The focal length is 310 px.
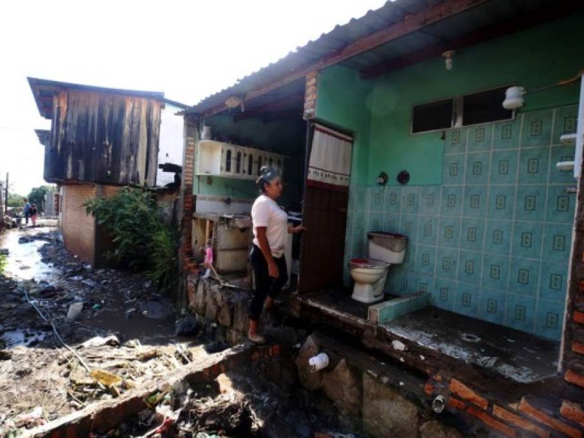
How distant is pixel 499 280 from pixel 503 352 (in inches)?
41.5

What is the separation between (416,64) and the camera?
465 centimetres

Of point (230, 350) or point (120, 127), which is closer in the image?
point (230, 350)

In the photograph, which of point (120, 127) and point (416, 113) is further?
point (120, 127)

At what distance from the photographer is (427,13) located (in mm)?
3041

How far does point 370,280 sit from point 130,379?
3318 millimetres

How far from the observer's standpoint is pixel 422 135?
4.56 meters

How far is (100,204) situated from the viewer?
947 centimetres

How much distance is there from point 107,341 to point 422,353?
181 inches

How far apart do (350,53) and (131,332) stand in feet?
19.0

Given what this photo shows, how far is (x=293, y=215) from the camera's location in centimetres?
633

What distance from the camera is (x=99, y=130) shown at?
417 inches

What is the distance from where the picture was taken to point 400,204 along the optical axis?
4765 millimetres

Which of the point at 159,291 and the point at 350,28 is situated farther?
the point at 159,291

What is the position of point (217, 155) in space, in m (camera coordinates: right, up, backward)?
(-1.61, 1.37, -6.62)

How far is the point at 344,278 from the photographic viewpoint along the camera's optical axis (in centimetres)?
516

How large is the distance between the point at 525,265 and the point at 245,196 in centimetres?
560

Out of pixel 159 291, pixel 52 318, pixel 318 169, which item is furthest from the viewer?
pixel 159 291

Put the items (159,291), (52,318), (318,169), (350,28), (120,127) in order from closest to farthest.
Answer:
(350,28) < (318,169) < (52,318) < (159,291) < (120,127)

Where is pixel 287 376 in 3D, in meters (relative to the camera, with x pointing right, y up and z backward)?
(-0.06, -2.07, -4.03)

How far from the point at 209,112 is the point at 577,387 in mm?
6767

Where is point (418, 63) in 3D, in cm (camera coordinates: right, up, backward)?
(193, 236, -463)

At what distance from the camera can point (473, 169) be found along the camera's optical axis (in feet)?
13.3
